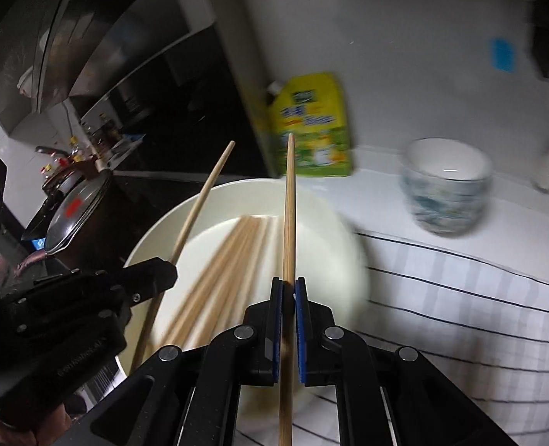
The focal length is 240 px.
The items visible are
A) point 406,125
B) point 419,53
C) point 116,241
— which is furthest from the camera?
point 116,241

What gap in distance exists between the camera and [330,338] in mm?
74

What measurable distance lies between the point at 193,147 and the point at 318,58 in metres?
0.297

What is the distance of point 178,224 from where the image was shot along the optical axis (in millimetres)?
325

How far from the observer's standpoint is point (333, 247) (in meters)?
0.258

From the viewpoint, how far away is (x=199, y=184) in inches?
19.84

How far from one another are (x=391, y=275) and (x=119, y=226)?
0.399 metres

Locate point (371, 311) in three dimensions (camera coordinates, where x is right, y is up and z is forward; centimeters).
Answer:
(10.3, -9.4, 22.7)

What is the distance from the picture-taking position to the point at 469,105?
0.691 ft

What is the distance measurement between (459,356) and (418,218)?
0.171m

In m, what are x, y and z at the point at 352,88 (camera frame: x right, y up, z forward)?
(0.113, 0.201, 0.298)

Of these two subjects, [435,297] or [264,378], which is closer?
[264,378]

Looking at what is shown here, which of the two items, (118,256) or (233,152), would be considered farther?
(233,152)

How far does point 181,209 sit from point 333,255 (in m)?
0.214

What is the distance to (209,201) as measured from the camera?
328 mm

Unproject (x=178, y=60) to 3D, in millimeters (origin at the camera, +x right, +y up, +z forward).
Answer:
(-158, 262, 294)

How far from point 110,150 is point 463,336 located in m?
1.465

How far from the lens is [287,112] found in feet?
1.190

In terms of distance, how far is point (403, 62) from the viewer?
0.228 metres

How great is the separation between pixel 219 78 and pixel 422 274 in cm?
37.3

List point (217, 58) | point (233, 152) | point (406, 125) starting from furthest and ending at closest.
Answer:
point (233, 152) > point (406, 125) > point (217, 58)

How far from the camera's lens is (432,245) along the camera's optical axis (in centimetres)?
23.0

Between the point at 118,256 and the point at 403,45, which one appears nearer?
the point at 403,45
